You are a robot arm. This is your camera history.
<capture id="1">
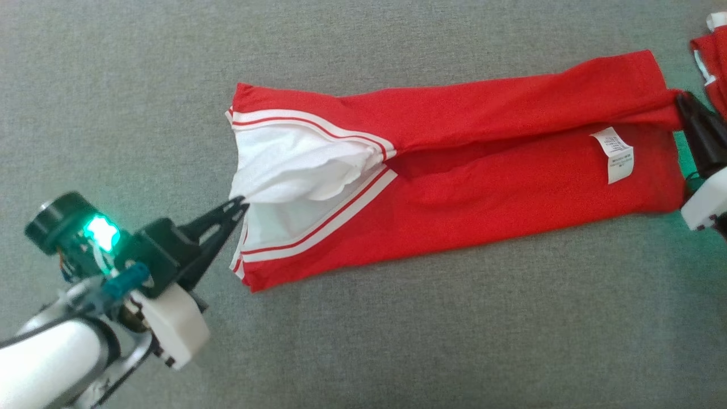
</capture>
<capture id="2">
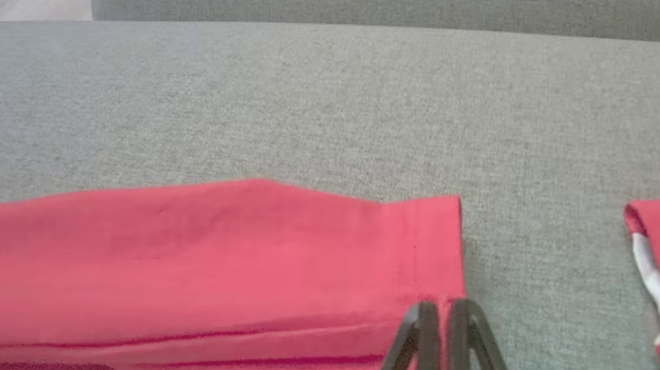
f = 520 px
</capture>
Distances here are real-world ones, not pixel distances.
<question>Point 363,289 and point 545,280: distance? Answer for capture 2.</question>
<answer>56 mm.</answer>
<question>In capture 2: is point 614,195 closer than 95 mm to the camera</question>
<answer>No.</answer>
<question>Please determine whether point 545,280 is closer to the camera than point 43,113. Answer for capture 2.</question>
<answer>Yes.</answer>
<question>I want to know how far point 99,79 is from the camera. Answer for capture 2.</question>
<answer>270 mm.</answer>
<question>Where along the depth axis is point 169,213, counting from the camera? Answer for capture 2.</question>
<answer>159 mm.</answer>
